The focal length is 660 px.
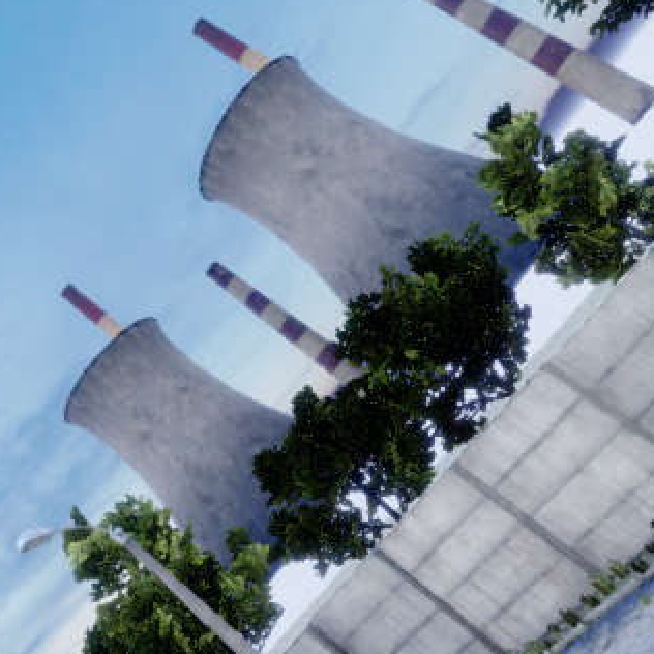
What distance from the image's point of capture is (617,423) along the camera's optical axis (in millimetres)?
14226

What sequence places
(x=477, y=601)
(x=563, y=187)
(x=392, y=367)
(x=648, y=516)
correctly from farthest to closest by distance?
(x=392, y=367), (x=563, y=187), (x=477, y=601), (x=648, y=516)

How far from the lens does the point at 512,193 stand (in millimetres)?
18622

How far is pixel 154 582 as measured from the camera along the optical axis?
21284 mm

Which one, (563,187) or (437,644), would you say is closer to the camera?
(437,644)

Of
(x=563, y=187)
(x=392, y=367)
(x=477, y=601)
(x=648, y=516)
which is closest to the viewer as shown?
(x=648, y=516)

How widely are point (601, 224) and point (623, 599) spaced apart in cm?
967

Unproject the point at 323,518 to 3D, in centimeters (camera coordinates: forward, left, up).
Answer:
(1976, 28, -562)

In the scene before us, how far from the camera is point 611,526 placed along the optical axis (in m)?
14.7

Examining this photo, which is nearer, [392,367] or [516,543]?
[516,543]

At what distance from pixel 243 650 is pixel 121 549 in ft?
21.0

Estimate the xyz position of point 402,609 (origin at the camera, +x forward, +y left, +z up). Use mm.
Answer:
(16299, -1594, -6675)

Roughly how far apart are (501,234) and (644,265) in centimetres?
7148

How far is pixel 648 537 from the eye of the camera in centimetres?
1453

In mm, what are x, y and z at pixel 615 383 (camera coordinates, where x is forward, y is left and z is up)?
(13971, -5298, -1094)

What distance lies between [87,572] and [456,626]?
38.2 feet

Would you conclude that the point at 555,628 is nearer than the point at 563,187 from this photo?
Yes

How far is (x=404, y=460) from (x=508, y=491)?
4.85 metres

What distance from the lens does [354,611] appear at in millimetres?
16645

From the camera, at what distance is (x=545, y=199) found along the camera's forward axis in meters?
18.7

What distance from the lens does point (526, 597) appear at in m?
15.4

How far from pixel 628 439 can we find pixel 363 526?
27.4ft

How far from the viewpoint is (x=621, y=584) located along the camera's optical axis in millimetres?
14476
